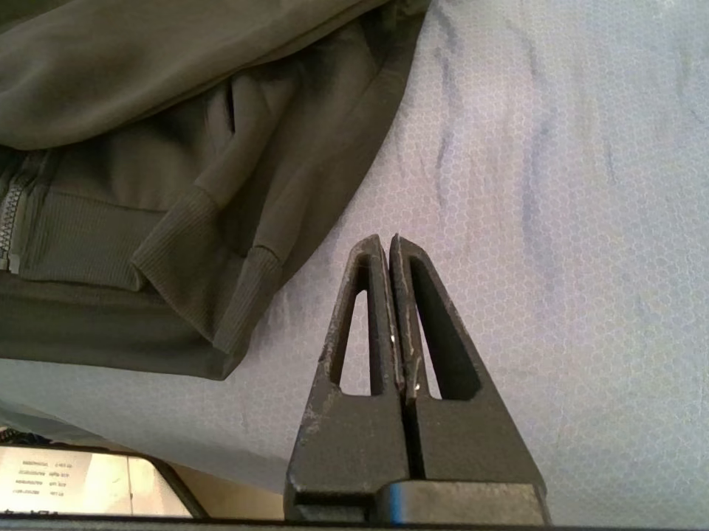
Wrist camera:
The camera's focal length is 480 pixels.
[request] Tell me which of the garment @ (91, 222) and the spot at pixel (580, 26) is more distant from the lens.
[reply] the spot at pixel (580, 26)
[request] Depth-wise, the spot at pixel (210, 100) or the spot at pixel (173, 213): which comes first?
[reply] the spot at pixel (173, 213)
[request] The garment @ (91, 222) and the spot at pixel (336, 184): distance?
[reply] about 16.0 centimeters
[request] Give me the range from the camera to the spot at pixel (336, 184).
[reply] about 30.6 centimeters
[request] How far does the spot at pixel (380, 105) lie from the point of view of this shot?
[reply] about 33.0 centimeters
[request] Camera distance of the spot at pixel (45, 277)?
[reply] about 29.2 centimeters
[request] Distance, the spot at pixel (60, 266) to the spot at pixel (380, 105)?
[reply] about 23.5 centimeters
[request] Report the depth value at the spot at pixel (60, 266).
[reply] about 29.3 centimeters
